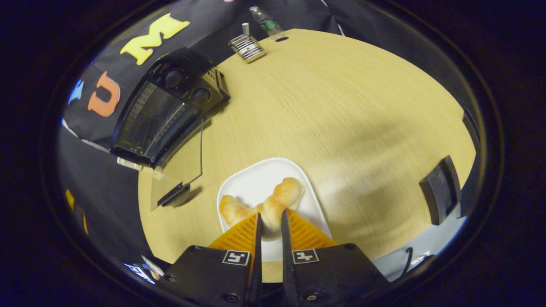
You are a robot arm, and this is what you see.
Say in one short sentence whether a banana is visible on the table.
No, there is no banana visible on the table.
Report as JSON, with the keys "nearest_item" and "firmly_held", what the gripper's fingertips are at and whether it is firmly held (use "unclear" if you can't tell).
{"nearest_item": "golden-brown bread", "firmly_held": "unclear"}
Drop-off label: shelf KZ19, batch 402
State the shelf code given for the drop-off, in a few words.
Shelf KZ19
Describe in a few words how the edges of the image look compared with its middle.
Dark and curved, fisheye-style
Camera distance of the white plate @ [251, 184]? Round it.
About 18 cm.
